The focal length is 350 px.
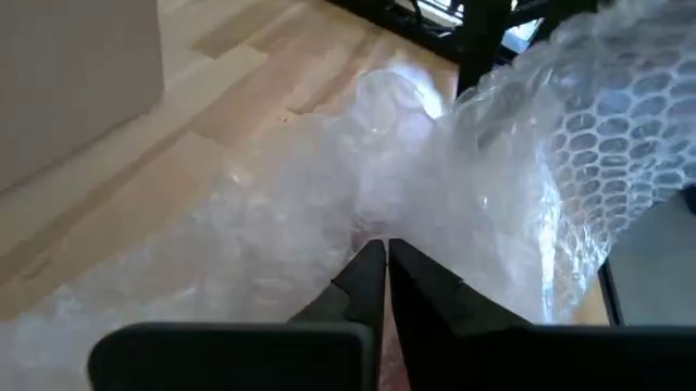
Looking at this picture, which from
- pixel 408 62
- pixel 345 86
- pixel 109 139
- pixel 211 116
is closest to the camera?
pixel 109 139

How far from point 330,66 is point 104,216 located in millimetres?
314

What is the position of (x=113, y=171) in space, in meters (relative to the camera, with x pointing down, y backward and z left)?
(-0.020, -0.255, 0.174)

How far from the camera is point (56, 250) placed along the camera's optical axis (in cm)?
20.8

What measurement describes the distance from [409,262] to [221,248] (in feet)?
0.543

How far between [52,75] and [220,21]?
0.270m

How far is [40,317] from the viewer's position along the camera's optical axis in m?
0.184

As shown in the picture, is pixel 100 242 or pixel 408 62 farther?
pixel 408 62

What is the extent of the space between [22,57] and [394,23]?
0.510 meters

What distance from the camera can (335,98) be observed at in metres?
0.407

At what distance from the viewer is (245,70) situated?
386mm

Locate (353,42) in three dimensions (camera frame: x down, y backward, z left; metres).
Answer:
(-0.229, -0.515, -0.004)

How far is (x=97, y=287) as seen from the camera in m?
0.200

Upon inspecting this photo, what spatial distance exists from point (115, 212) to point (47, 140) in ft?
0.204

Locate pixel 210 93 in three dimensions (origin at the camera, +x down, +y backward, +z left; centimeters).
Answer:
(-10.3, -34.3, 13.8)

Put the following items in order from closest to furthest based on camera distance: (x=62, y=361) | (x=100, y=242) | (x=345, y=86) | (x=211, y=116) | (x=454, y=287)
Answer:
(x=454, y=287) → (x=62, y=361) → (x=100, y=242) → (x=211, y=116) → (x=345, y=86)

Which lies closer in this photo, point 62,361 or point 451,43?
point 62,361

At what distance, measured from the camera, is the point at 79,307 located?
19.0 centimetres

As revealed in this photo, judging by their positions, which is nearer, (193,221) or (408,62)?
(193,221)

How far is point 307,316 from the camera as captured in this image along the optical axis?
63mm

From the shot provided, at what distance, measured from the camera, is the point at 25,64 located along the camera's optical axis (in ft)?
0.630

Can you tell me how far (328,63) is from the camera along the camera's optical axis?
1.491ft

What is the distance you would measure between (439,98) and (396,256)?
440 millimetres
